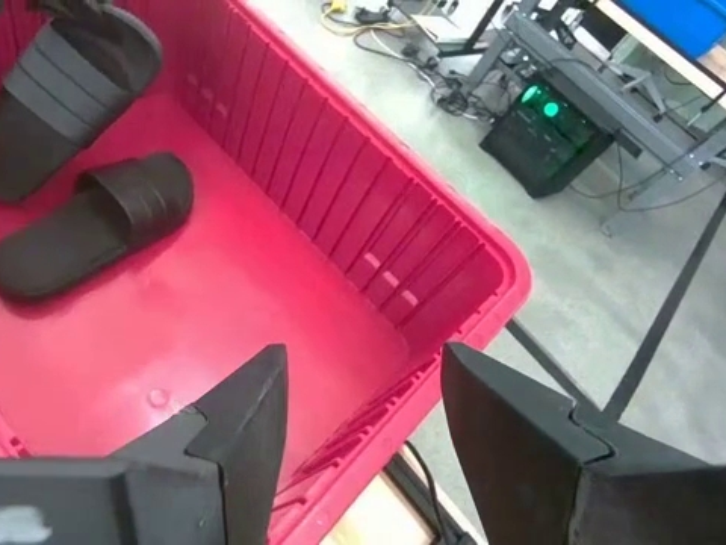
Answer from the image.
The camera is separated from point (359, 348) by 59.5 centimetres.
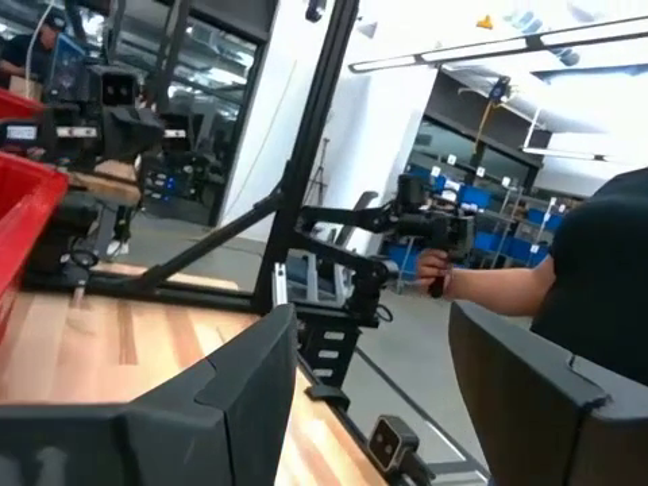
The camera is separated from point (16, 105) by 198.3 centimetres.
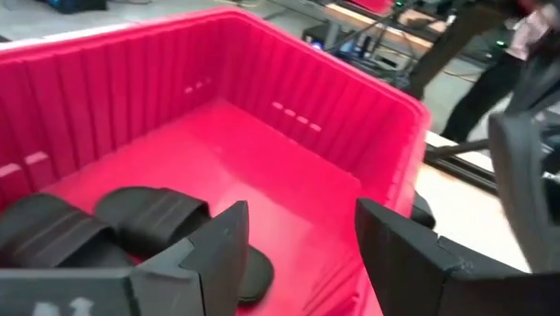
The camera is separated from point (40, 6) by 277.8 centimetres.
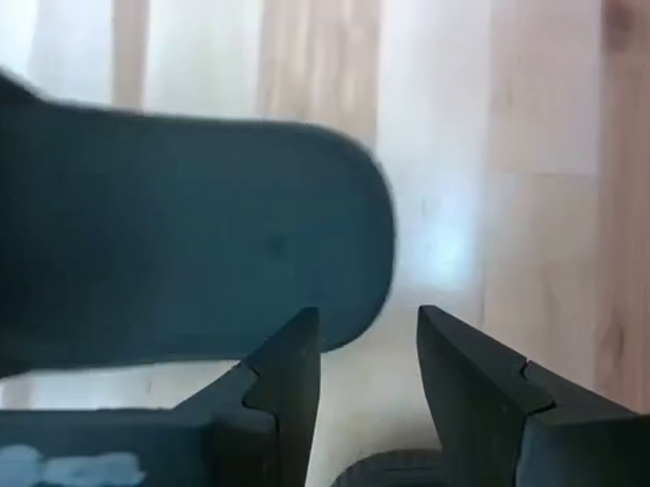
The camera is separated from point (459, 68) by 16.9 centimetres.
